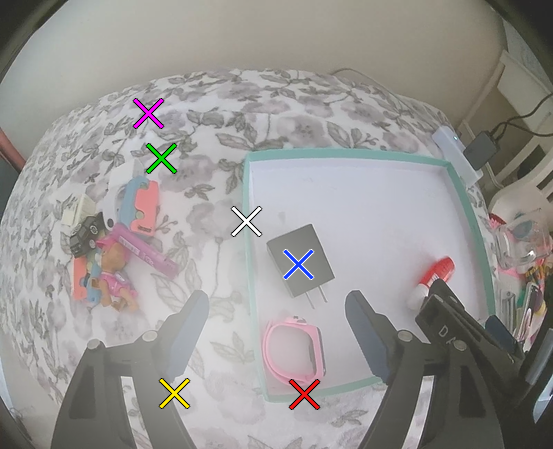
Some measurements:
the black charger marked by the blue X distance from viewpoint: 16.7 cm.
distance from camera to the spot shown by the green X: 24.5 cm.
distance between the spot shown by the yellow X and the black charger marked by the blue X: 17.7 cm.
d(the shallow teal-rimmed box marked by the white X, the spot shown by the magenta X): 31.6 cm.
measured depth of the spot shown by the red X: 13.7 cm.
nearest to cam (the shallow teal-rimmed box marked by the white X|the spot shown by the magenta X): The shallow teal-rimmed box marked by the white X.
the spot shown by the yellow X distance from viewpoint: 14.9 cm.
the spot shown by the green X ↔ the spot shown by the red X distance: 31.5 cm.
